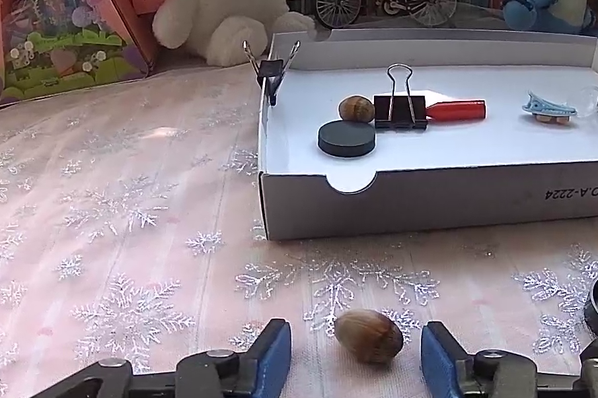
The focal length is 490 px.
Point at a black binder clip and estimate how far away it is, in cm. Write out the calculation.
Location: (396, 111)
Endpoints: (374, 97), (423, 97)
Span in the image = 423 - 374 = 49 px
Physical span ≈ 3.1 cm
Distance from the camera = focal length · physical span / span in the image = 490 · 3.1 / 49 = 31.0 cm
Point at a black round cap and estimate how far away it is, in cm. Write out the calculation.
Location: (337, 137)
Endpoints: (318, 139), (375, 139)
Span in the image = 375 - 318 = 57 px
Physical span ≈ 3.3 cm
Distance from the camera = focal length · physical span / span in the image = 490 · 3.3 / 57 = 28.4 cm
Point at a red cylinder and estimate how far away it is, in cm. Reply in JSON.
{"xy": [451, 111], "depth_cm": 31.2}
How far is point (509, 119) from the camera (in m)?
0.32
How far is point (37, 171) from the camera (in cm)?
26.9
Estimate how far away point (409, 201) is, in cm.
21.1
